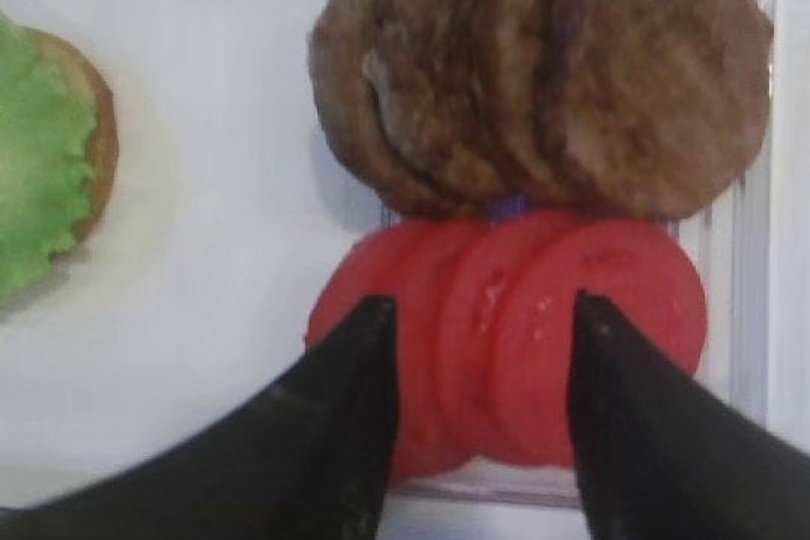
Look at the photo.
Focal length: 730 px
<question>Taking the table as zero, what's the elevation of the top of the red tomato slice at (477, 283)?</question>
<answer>around 59 mm</answer>
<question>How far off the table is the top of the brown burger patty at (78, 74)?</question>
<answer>around 19 mm</answer>
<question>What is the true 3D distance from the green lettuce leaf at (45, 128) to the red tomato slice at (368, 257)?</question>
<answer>around 150 mm</answer>
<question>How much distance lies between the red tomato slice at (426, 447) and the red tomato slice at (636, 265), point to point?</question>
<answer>around 85 mm</answer>
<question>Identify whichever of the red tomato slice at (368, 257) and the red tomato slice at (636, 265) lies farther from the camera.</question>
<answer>the red tomato slice at (636, 265)</answer>
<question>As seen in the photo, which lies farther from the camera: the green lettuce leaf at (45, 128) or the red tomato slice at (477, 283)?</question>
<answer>the green lettuce leaf</answer>
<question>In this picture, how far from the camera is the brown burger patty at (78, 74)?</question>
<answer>around 270 mm</answer>
